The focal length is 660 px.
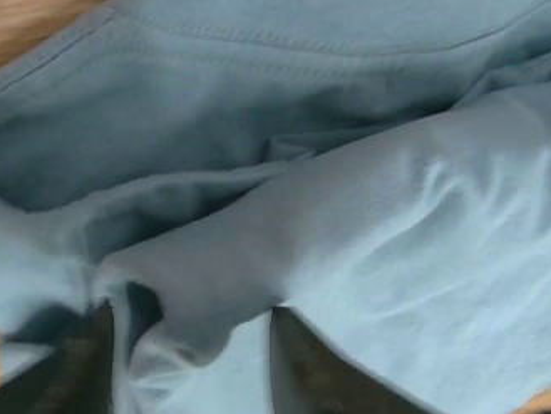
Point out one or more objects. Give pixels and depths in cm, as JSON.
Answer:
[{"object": "shirt", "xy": [375, 212], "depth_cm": 17.4}]

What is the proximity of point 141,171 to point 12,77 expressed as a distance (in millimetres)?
42

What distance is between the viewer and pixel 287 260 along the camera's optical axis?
163 mm

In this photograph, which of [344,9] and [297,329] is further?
[344,9]

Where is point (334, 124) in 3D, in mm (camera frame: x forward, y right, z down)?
(195, 17, -24)

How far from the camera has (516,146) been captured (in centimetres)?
19.4

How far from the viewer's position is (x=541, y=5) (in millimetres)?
207

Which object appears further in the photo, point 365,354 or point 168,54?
point 365,354

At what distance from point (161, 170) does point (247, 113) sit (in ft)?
0.091

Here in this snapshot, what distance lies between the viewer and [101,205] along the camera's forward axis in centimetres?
15.8

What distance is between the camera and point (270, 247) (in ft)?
0.536

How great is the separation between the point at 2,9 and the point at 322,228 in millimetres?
90

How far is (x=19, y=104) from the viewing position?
14.7 centimetres

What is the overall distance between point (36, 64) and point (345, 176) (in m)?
0.082

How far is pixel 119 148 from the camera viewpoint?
16.7 centimetres

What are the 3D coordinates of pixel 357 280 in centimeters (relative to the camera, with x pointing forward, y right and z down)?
(21.6, 2.6, 2.4)

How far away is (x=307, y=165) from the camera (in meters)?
0.180

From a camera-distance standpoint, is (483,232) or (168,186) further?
(483,232)
